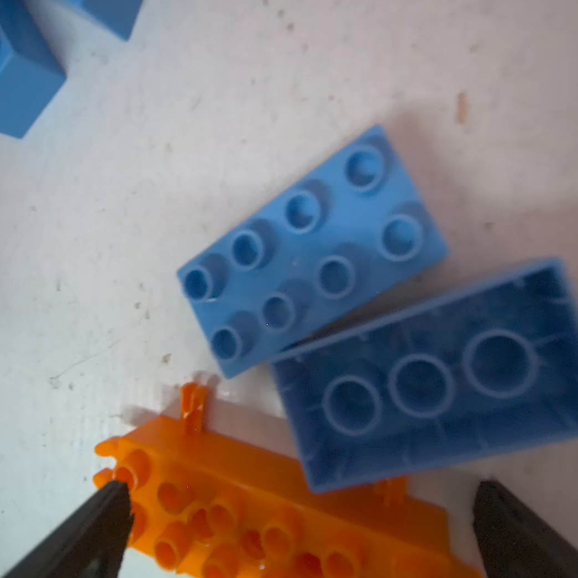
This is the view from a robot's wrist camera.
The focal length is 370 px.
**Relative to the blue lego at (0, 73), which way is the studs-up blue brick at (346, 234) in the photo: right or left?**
right

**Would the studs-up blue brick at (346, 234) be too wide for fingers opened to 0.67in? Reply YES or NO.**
YES

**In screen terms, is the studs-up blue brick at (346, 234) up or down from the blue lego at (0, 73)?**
down

